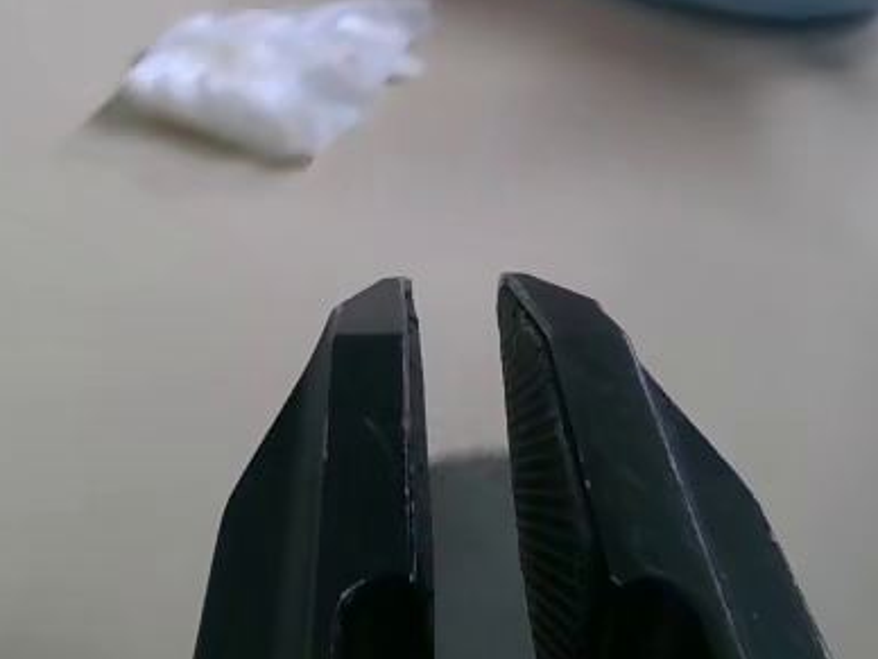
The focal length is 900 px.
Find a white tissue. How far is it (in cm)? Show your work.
Pixel: (274, 84)
Edges: (133, 100), (420, 67)
Apparent size = sqrt((420 - 133)**2 + (100 - 67)**2) = 289 px
True size ~ 9.5 cm
Distance from the camera = focal length * true size / apparent size = 900 * 9.5 / 289 = 29.6 cm
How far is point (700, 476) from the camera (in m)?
0.065
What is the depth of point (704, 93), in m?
0.301
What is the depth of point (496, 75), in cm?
29.9
